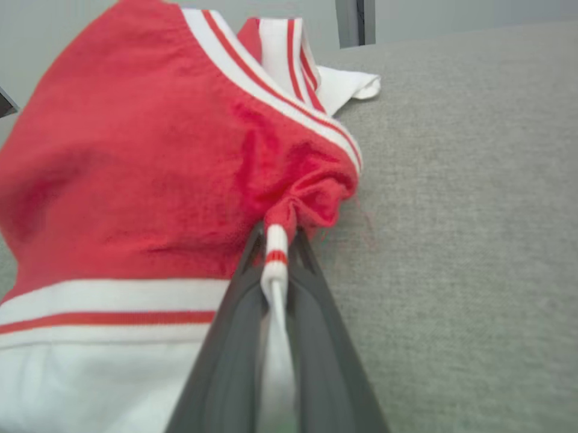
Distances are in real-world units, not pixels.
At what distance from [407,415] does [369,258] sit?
0.167 feet

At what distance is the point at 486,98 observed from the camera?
0.163 m

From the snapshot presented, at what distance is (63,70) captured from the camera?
0.352ft

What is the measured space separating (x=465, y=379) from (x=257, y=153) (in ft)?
0.312

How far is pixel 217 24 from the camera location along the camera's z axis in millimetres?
118

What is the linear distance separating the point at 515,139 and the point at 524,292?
0.262 ft

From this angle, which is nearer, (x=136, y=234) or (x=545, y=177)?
(x=136, y=234)

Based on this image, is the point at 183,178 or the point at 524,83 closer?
the point at 183,178

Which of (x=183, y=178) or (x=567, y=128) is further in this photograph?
(x=567, y=128)

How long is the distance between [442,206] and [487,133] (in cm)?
5.5

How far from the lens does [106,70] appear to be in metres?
0.107

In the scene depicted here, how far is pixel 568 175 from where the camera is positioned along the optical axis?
119mm

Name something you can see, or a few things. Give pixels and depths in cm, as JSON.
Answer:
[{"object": "red garment", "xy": [138, 150], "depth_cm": 9.7}]

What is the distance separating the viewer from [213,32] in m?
0.115

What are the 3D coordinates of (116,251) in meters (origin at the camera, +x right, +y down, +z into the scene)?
(-0.057, 0.012, 0.095)

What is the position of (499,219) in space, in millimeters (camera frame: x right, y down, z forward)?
(80, 1, 113)

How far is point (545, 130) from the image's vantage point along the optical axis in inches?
5.40

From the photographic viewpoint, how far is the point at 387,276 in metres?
0.108
